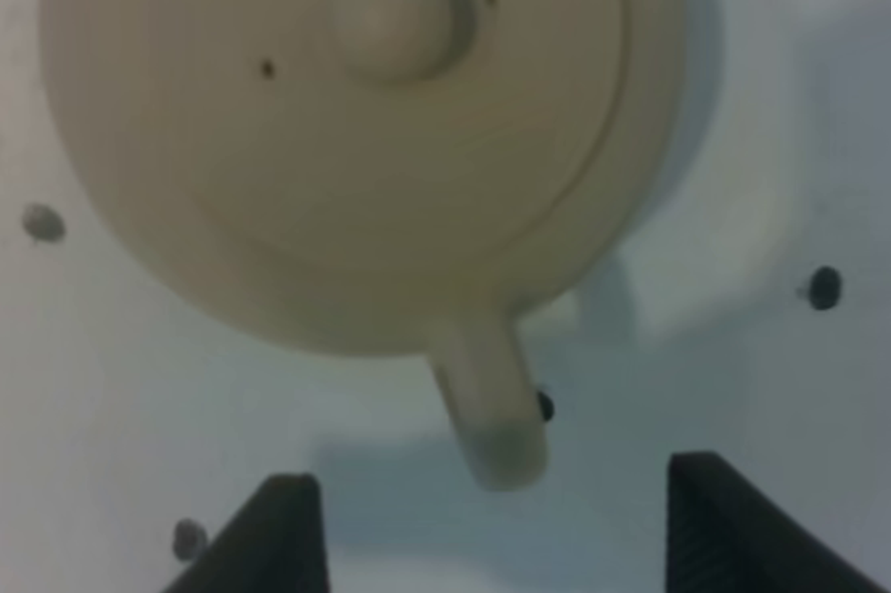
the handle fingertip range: 1.5cm
